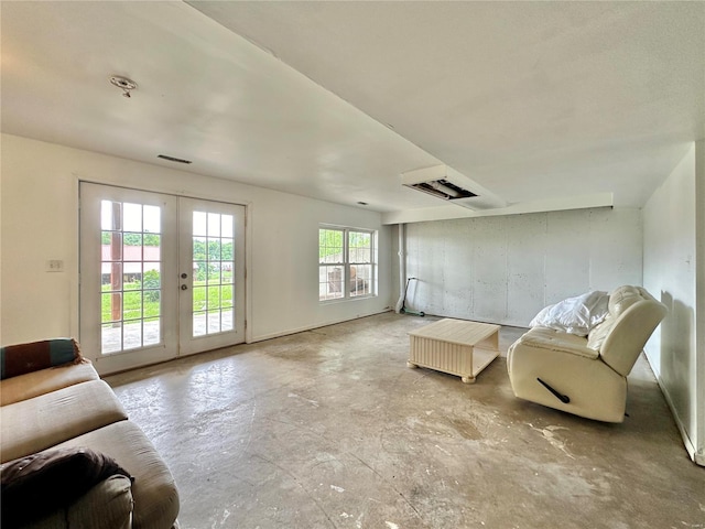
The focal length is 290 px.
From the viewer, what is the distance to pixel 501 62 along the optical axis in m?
1.30

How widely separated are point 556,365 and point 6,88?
4.31 metres

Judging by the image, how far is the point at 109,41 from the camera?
1.40m

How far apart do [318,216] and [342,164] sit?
7.08ft

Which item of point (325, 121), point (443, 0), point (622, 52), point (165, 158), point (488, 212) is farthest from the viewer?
point (488, 212)

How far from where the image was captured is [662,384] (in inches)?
111

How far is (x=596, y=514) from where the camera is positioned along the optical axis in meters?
1.44

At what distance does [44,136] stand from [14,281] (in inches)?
52.6

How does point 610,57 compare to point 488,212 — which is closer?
point 610,57

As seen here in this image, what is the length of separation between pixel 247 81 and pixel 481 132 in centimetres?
162

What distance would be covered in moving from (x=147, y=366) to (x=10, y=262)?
159 cm

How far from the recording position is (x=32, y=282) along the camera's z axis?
2.67 metres

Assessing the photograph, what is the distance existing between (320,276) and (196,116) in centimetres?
362

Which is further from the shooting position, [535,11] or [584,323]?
[584,323]

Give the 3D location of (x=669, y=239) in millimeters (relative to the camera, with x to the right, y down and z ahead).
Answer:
(2971, -233, 2691)

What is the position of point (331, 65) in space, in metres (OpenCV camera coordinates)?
(-0.10, -0.90, 1.30)

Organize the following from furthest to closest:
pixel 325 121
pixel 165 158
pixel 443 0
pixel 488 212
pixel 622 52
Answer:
1. pixel 488 212
2. pixel 165 158
3. pixel 325 121
4. pixel 622 52
5. pixel 443 0

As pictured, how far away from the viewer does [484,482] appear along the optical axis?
1.65 metres

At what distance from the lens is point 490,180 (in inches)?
136

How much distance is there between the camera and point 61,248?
9.23 feet

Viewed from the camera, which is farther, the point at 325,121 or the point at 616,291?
the point at 616,291

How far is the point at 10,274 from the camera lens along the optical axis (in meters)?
2.57

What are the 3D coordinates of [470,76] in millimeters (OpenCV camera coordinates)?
(585, -927, 1416)
